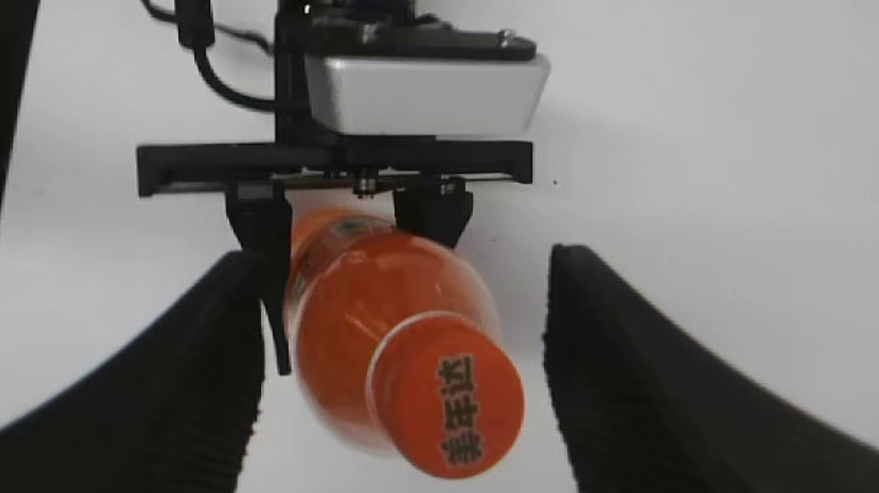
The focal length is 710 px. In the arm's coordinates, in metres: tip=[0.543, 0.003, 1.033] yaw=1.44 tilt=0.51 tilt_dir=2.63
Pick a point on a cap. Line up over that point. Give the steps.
Cap: at (450, 396)
Where the gripper would land: (345, 255)
Gap right in the image ≈ 0.012 m
Gap up in the image ≈ -0.023 m
Image right, in the arm's axes = (cos(yaw), sin(yaw)) = (cos(1.44), sin(1.44)) = (0.130, 0.991)
Image up, in the arm's axes = (-sin(yaw), cos(yaw)) = (-0.991, 0.130)
Move = gap right × image right + gap up × image up = 0.012 × (0.130, 0.991) + (-0.023) × (-0.991, 0.130) = (0.024, 0.009) m
Target = tip + move = (0.543, 0.003) + (0.024, 0.009) = (0.567, 0.012) m
Distance to move = √(0.024² + 0.009²) = 0.026 m
Lined up before moving (within 0.02 m)? 0.026 ≥ 0.02, so no
